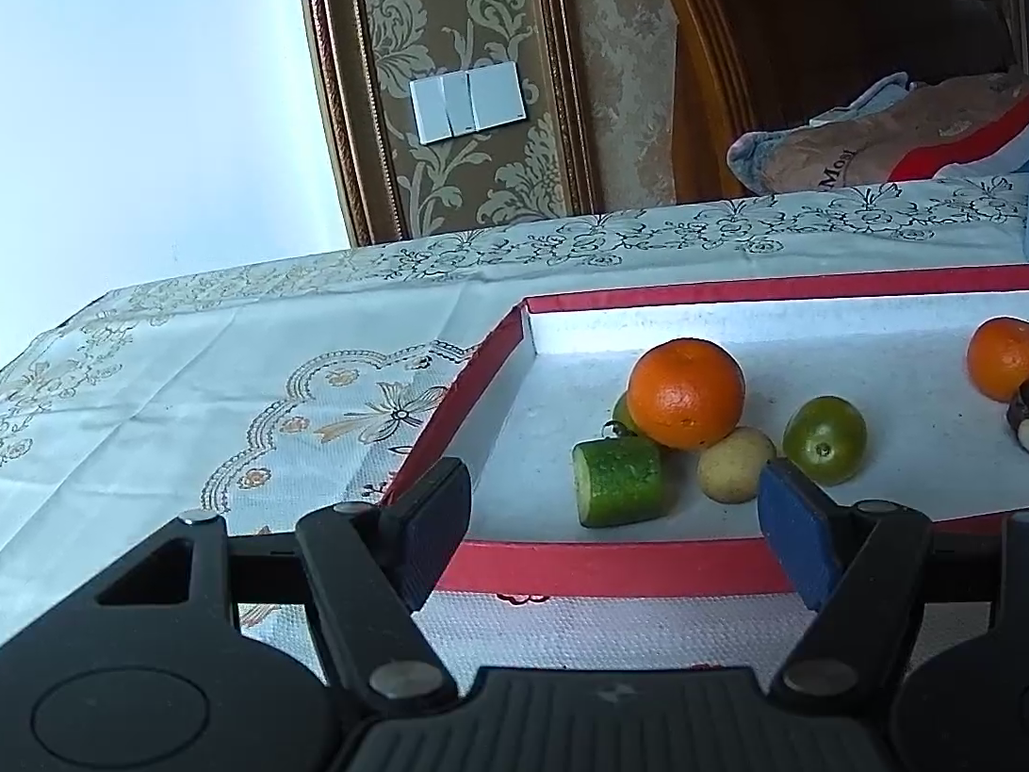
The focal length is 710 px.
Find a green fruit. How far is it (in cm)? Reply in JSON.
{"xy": [824, 434], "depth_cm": 25.1}
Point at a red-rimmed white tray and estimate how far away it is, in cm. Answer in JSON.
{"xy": [882, 340], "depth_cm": 35.6}
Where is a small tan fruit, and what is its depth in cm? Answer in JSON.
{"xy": [729, 468], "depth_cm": 25.3}
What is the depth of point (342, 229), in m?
0.89
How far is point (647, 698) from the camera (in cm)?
5.7
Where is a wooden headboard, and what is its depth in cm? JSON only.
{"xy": [788, 29], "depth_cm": 133.2}
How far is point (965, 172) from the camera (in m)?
1.08
